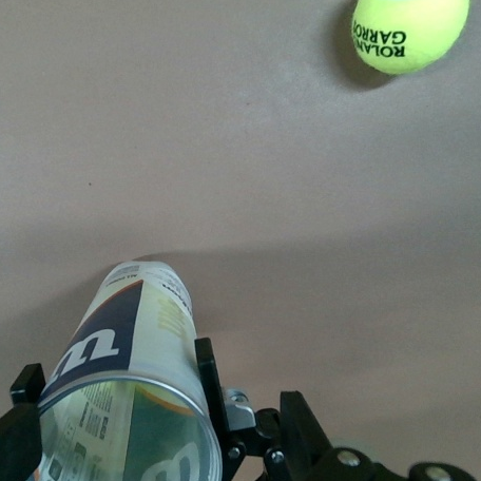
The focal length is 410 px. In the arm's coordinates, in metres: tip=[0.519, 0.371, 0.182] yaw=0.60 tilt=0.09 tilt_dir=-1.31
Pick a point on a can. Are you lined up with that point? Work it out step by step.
Can: at (130, 407)
Where the gripper would land: (177, 284)
Offset right in the image ≈ -0.018 m
Offset up in the image ≈ -0.025 m
Image right, in the arm's axes = (cos(yaw), sin(yaw)) = (cos(0.60), sin(0.60)) = (0.825, 0.565)
Image up, in the arm's axes = (-sin(yaw), cos(yaw)) = (-0.565, 0.825)
Move = offset right × image right + offset up × image up = -0.018 × (0.825, 0.565) + (-0.025) × (-0.565, 0.825) = (-0.001, -0.031) m
Goal = tip + move = (0.519, 0.371) + (-0.001, -0.031) = (0.518, 0.340) m
Distance to move = √((-0.001)² + (-0.031)²) = 0.031 m
Lined up (within 0.02 m)? 0.031 ≥ 0.02, so no
